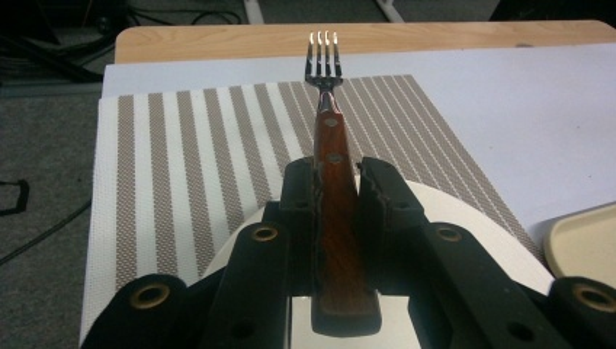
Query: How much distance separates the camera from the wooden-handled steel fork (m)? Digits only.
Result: 0.124
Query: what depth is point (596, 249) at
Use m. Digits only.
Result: 0.241
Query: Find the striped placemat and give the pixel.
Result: (182, 153)
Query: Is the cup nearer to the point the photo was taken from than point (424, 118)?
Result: No cup visible
